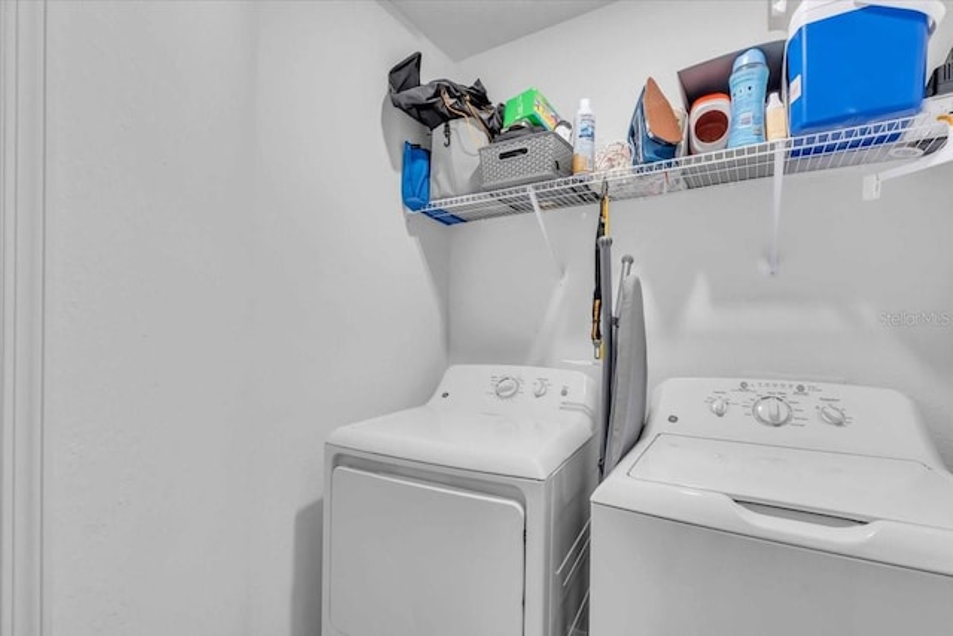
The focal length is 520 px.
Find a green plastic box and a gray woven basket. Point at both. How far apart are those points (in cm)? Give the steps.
Green plastic box: at (530, 110), depth ≈ 154.4 cm
Gray woven basket: at (524, 160), depth ≈ 150.3 cm
Offset across the image ≈ 15.9 cm
Depth offset = 154.4 - 150.3 = 4.1 cm
Straight-line distance = √(offset across the image² + depth offset²) = √(15.9² + 4.1²) = 16.4 cm
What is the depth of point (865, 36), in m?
1.069
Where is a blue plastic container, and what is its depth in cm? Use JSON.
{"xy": [748, 99], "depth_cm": 124.8}
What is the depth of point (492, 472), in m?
1.088
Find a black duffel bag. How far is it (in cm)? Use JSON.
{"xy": [441, 99], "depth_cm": 159.8}
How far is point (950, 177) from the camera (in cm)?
127.4
